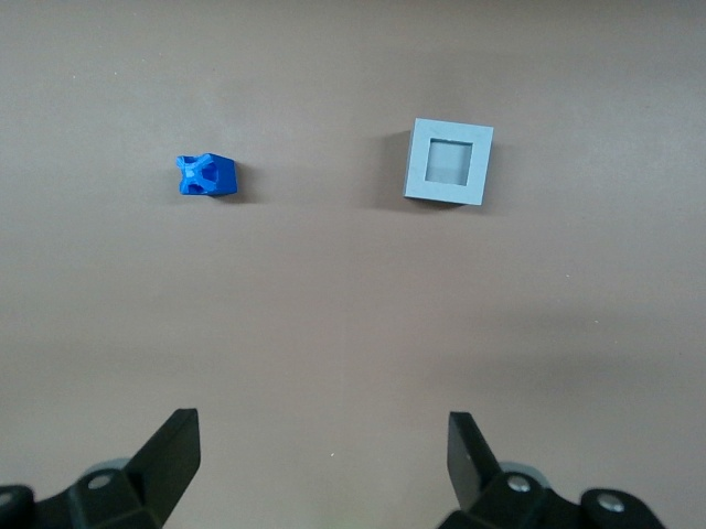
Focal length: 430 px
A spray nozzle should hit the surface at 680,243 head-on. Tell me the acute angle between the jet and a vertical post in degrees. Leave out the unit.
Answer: 0
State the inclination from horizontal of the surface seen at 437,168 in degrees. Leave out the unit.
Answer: 2
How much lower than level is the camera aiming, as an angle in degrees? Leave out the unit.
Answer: 81
